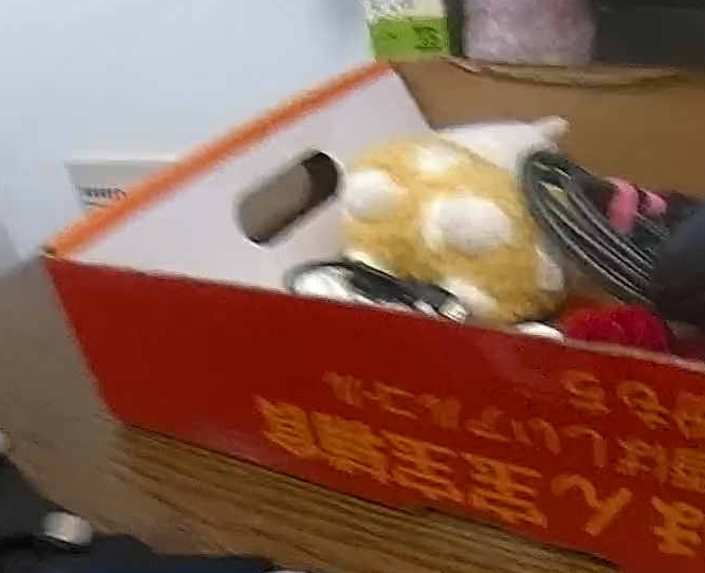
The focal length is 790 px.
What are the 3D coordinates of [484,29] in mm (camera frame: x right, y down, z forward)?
(103, -212, 618)

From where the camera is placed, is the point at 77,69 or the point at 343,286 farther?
the point at 77,69

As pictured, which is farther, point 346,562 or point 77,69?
point 77,69

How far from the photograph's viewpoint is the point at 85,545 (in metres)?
0.15

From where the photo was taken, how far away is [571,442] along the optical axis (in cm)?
16.2

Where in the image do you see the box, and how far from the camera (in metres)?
[611, 449], 0.156 metres

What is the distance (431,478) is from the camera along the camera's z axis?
19.6cm

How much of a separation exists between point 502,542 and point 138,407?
13.7cm

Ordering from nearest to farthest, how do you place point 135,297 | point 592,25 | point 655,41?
point 135,297, point 655,41, point 592,25

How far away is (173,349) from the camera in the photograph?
0.23 meters

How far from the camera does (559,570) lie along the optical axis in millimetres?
186

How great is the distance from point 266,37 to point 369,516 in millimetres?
802

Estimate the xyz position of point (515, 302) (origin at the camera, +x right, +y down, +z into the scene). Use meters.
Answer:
(0.056, 0.005, 0.271)

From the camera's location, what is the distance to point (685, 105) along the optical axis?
33.0 cm

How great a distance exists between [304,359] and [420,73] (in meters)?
0.25

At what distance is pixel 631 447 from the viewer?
6.02 inches

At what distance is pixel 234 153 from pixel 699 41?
359 millimetres

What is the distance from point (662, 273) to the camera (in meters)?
0.19
